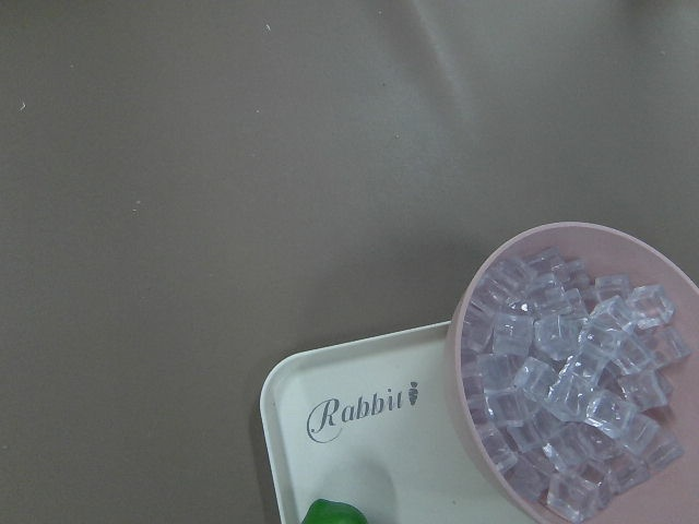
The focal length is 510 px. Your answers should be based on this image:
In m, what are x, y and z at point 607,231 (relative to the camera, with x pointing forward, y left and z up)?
(0.342, -0.173, 0.022)

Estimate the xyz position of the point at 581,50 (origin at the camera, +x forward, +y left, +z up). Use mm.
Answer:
(548, -250, 232)

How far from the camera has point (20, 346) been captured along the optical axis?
0.34 meters

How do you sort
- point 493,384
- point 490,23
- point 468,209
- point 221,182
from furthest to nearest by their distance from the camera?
point 490,23 → point 468,209 → point 221,182 → point 493,384

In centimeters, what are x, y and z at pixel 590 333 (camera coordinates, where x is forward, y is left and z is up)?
(34.7, -16.4, -4.7)

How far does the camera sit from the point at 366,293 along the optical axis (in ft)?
1.31

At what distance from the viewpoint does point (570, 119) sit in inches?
20.04

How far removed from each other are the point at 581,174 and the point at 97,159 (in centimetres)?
42.7

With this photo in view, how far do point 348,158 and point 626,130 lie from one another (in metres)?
0.30

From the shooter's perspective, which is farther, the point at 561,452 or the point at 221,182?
the point at 221,182

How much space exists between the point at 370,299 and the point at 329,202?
8.9cm

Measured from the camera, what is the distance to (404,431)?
1.201 ft

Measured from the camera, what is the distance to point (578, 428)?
336 mm

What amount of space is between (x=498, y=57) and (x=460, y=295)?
0.874 ft

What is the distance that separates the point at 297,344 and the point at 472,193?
0.21 metres

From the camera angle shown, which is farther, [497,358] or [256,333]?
[256,333]

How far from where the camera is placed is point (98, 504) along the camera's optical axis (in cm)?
31.4

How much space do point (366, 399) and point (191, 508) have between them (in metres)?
0.14

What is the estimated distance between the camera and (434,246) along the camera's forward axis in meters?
0.43

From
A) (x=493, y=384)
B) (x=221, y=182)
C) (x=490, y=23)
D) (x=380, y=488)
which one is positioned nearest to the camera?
(x=493, y=384)

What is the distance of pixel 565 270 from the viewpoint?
360 millimetres

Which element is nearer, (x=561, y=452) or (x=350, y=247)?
(x=561, y=452)

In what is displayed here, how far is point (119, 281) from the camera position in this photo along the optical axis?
0.36 m
